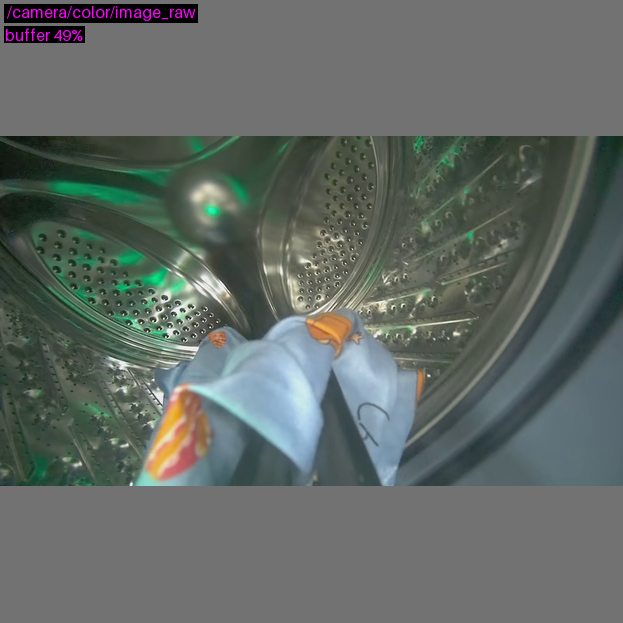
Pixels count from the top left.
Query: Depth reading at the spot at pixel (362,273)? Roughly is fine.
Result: 33 centimetres
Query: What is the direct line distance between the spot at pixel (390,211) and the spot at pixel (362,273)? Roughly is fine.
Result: 9 centimetres
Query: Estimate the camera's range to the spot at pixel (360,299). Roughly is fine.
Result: 33 centimetres
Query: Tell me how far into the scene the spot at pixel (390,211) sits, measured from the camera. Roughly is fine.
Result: 30 centimetres
